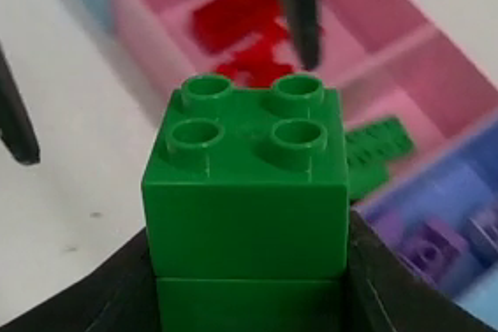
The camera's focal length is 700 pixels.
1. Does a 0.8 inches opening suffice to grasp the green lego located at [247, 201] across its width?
no
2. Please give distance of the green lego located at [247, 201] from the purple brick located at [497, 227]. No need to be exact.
15 inches
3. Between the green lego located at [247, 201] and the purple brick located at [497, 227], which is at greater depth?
the purple brick
